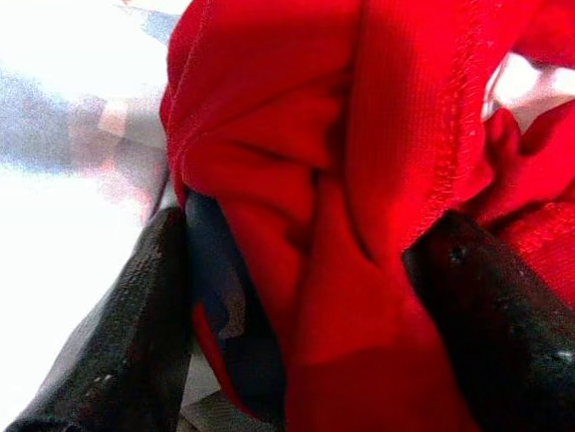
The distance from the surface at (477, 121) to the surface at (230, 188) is 0.046 m.
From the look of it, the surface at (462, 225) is 0.081 m from the camera.
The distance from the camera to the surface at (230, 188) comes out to 0.072 m.
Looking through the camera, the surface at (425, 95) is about 0.067 m away.
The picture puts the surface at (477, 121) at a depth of 0.072 m.
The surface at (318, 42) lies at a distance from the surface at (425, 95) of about 0.021 m.
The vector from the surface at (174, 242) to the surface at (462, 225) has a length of 0.059 m.
